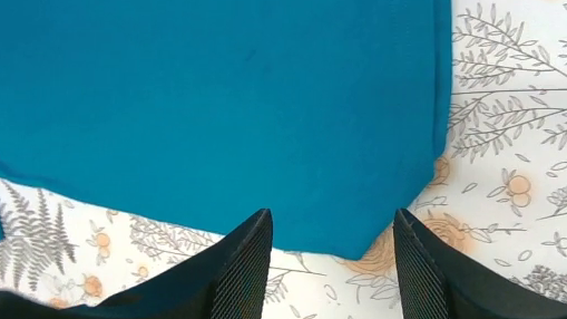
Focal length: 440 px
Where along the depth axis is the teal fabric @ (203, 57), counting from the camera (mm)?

~275 millimeters

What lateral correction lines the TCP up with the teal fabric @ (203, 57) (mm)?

Left: 83 millimeters

